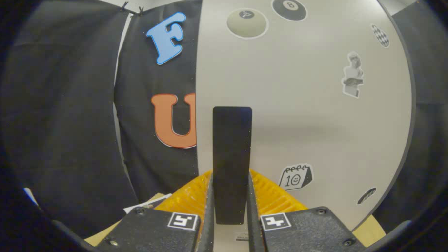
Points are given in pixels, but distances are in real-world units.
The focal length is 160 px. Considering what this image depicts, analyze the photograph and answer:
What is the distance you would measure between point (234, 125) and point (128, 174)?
117.8 cm

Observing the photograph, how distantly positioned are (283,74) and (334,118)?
0.297 feet

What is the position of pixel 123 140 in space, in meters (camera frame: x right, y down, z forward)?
(-0.671, 0.122, 0.914)

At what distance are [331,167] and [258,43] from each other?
0.663 ft

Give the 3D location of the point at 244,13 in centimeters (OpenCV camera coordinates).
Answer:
(2.2, -15.3, 14.5)

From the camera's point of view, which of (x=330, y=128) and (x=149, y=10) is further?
(x=149, y=10)

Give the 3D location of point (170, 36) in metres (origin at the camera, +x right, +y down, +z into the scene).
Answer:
(-0.340, -0.622, 0.797)

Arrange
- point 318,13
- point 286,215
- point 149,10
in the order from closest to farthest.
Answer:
1. point 286,215
2. point 318,13
3. point 149,10

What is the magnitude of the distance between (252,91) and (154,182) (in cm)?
105.6

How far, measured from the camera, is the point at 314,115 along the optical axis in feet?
0.535

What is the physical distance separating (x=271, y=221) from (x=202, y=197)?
55 millimetres

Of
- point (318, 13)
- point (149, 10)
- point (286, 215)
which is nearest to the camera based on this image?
point (286, 215)

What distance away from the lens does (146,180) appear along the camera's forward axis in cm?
96.4

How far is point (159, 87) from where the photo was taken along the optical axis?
33.57 inches

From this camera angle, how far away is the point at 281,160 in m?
0.173

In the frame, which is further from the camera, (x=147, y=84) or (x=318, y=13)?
(x=147, y=84)

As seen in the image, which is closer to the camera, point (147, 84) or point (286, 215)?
point (286, 215)

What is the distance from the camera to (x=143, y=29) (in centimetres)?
80.9

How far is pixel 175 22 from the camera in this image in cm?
77.6

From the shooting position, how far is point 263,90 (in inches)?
6.31

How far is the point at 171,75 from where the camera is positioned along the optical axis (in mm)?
829

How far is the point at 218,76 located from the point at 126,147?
3.423ft

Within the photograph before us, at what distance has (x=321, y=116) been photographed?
0.163m
